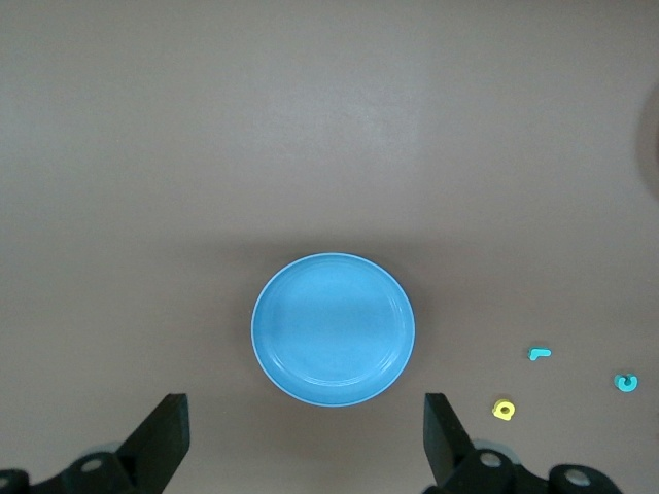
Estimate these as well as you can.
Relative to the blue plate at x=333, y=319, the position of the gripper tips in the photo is lower.
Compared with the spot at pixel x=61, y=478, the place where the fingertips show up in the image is higher.
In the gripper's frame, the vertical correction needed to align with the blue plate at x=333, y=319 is 2.1 in down.
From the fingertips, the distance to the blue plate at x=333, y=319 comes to 13.3 in.
